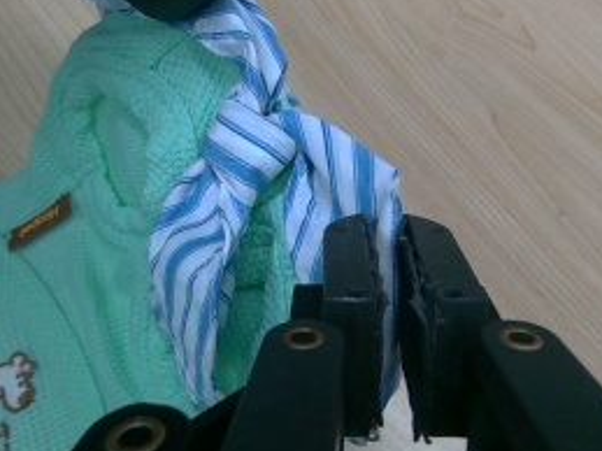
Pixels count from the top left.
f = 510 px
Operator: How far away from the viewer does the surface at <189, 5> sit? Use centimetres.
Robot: Maybe 10.9 centimetres.
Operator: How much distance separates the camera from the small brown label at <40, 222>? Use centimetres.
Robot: I'd say 21.4 centimetres.
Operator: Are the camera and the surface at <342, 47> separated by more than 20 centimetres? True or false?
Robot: True.
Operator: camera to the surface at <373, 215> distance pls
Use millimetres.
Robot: The depth is 90 millimetres.
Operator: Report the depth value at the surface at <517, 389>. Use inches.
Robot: Close to 2.3 inches.
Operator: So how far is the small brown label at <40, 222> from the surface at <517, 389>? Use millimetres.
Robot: It comes to 205 millimetres.
